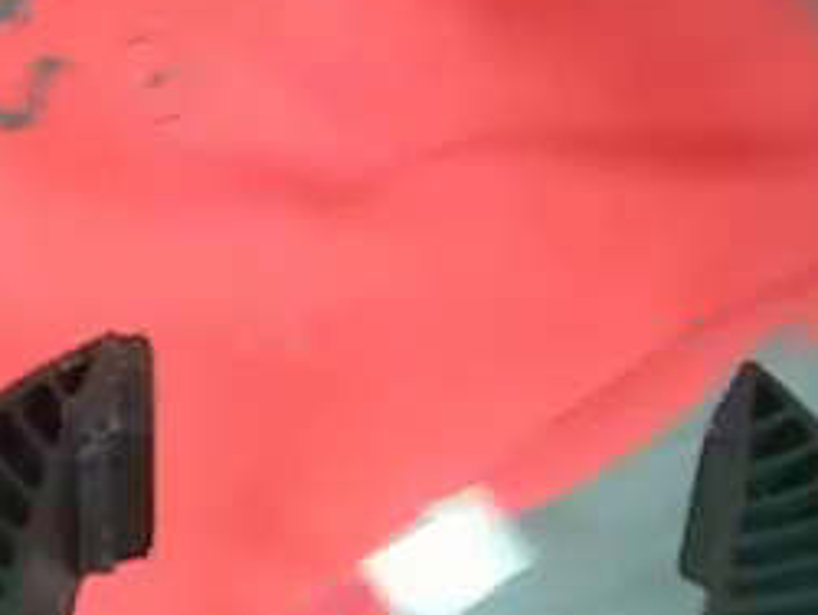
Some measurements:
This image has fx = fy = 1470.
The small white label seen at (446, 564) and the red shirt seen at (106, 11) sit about ninety-six millimetres from each other.
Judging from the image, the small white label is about twenty-three millimetres long.
